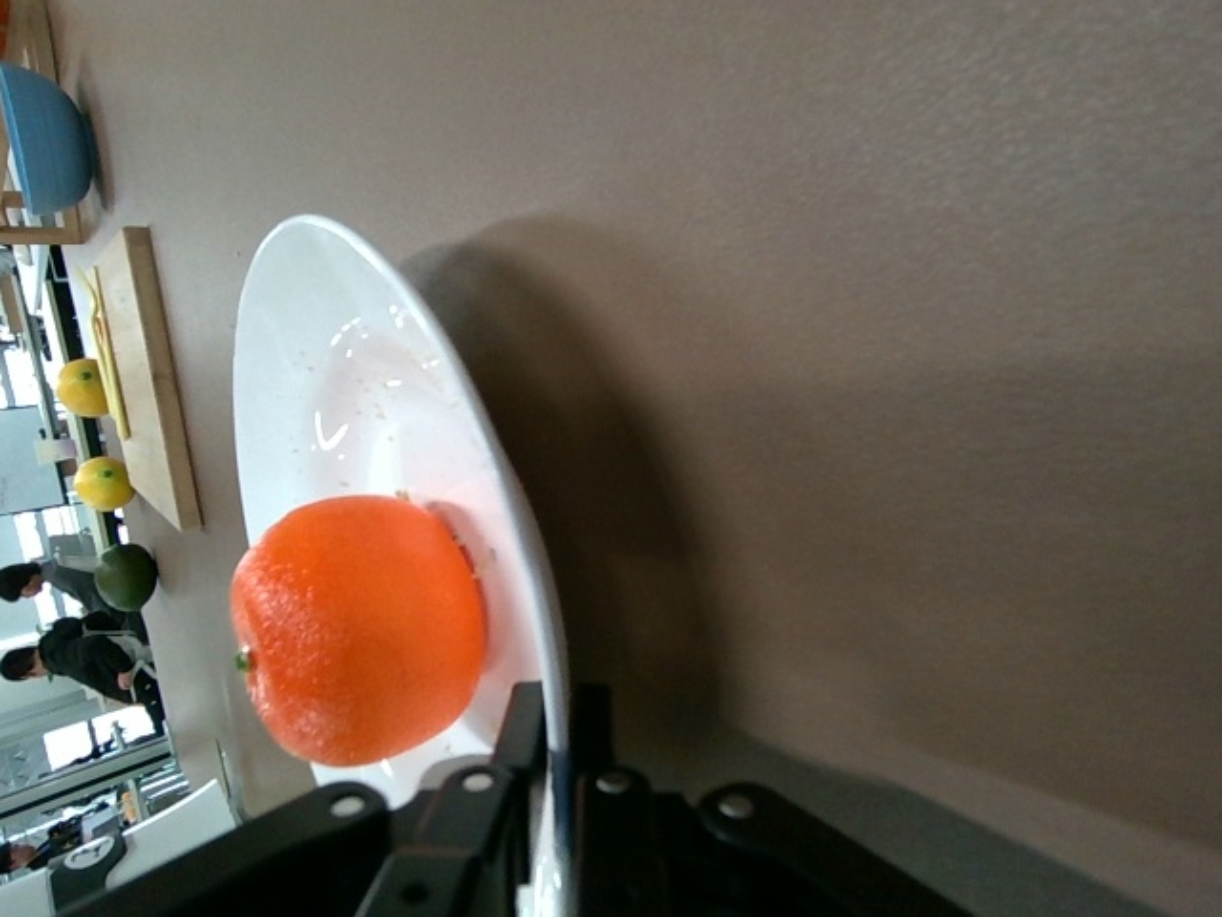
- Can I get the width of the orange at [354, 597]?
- 0.060 m
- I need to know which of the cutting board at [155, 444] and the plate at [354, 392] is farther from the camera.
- The cutting board
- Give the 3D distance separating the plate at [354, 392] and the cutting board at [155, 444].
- 0.492 m
